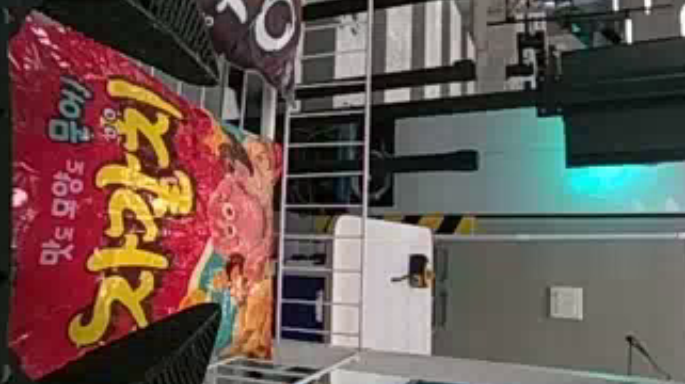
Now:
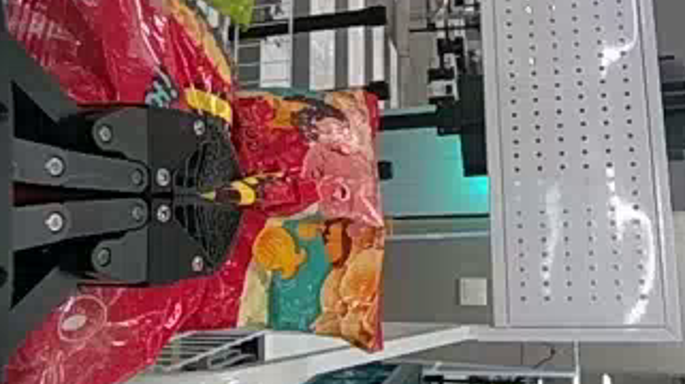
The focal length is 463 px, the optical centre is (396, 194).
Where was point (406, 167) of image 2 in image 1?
[495, 156]
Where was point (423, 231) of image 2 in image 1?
[508, 232]
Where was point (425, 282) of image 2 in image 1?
[510, 290]
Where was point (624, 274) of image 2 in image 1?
out of view
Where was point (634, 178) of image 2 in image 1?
out of view
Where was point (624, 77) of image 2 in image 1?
out of view
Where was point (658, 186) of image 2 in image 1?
out of view
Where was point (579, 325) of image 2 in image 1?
out of view
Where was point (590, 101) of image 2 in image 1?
out of view
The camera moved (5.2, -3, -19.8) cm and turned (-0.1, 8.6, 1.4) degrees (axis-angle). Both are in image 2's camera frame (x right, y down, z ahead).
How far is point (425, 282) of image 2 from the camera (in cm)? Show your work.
In image 1: (510, 290)
Lens distortion: small
With the camera's turn undone = (510, 290) rotated by (0.1, -8.6, -1.4) degrees = (441, 285)
Parallax in x = 441 - 425 = 16 px
Pixels from centre = 441 - 396 = 45 px
Depth = (focal length * move right - pixels from centre * move ahead) / parallax = (463 * 5.2 - 45 * (-19.8)) / 16 = (2407.6 - (-891)) / 16 = 3298.6 / 16 = 206.2 cm
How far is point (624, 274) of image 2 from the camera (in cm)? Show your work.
In image 1: out of view, so can't triangulate
Estimated depth: about 49.4 cm
